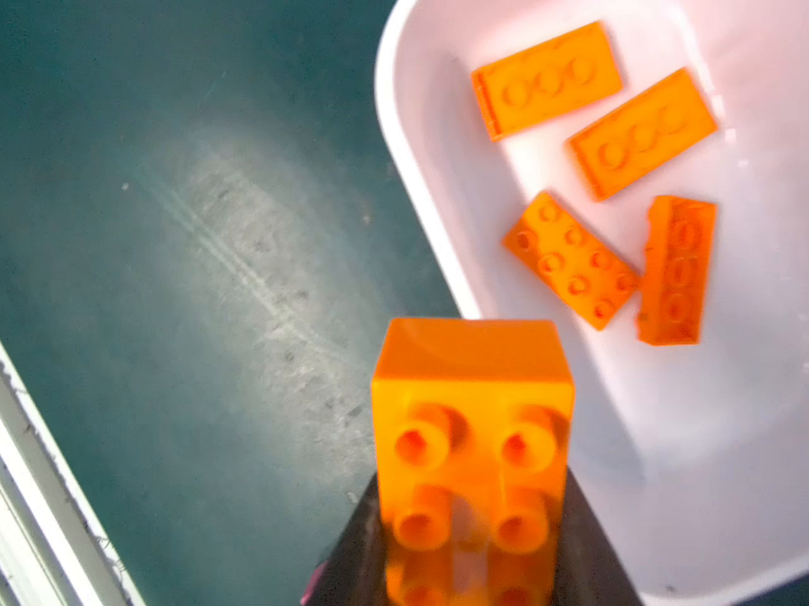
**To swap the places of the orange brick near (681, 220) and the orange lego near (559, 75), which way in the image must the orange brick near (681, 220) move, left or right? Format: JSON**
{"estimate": "left"}

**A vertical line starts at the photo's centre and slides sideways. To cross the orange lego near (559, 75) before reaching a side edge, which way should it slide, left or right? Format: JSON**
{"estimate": "right"}

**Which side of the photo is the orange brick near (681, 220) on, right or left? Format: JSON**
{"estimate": "right"}

